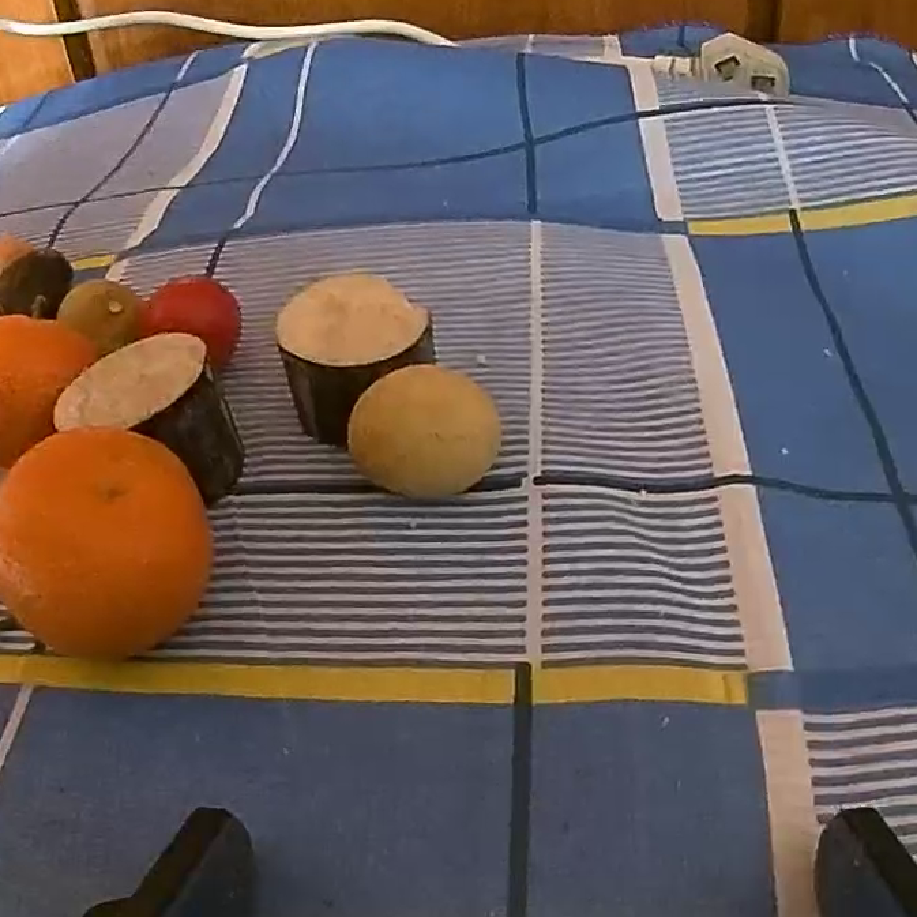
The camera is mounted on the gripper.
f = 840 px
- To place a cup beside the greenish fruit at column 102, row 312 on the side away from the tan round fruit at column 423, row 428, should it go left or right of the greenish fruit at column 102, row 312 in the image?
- Left.
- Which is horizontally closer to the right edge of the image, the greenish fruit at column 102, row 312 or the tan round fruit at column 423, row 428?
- The tan round fruit.
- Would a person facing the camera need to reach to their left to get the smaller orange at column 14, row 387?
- No.
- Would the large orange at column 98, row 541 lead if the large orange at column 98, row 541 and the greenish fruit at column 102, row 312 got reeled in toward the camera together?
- Yes.
